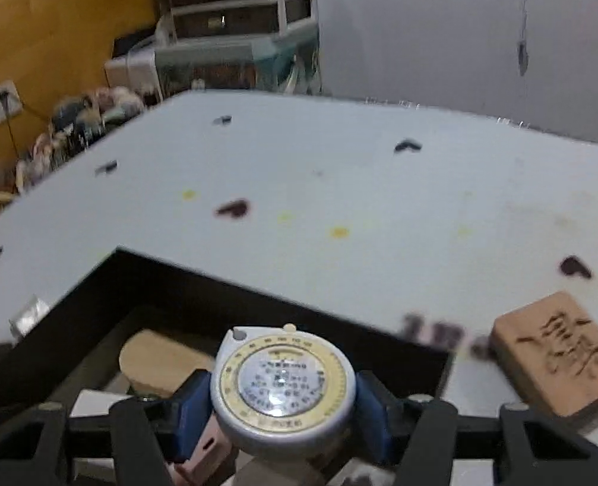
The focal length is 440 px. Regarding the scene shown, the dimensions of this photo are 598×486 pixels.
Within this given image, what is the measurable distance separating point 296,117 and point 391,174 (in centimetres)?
18.6

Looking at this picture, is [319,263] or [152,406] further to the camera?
[319,263]

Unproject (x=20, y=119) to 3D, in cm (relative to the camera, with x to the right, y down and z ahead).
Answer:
(-72.7, -33.7, 96.6)

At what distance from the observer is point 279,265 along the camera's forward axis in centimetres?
32.6

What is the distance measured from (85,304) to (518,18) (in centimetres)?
105.8

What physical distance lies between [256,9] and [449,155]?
2.422ft

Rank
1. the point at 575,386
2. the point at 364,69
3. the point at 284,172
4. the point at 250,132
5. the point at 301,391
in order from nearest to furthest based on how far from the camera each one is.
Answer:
the point at 301,391
the point at 575,386
the point at 284,172
the point at 250,132
the point at 364,69

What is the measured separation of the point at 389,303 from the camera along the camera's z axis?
0.931 feet

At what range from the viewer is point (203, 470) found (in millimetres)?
175

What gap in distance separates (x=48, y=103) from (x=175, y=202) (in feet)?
2.957

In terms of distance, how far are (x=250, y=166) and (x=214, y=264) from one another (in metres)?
0.156

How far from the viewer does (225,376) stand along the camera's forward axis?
124mm

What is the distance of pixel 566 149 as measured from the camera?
0.427m

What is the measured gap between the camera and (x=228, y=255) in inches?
13.43

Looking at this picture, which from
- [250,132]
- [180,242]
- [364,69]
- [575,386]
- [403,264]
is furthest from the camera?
[364,69]

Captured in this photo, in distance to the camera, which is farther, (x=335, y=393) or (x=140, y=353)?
(x=140, y=353)

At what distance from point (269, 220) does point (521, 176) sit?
0.806ft

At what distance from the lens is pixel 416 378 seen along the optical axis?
0.184 meters

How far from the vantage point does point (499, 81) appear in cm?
97.0

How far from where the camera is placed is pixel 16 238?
405 mm

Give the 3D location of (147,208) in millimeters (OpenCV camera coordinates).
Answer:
(-148, -35, 415)

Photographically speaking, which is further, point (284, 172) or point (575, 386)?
point (284, 172)

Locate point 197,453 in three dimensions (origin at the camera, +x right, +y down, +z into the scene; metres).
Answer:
(-0.045, 0.093, 0.176)
